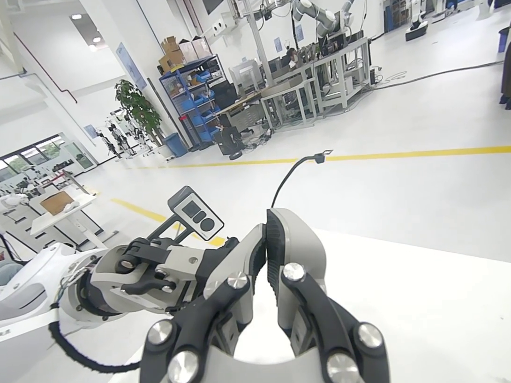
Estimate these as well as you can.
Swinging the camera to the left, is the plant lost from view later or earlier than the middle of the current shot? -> later
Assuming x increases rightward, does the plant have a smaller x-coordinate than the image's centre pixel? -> yes
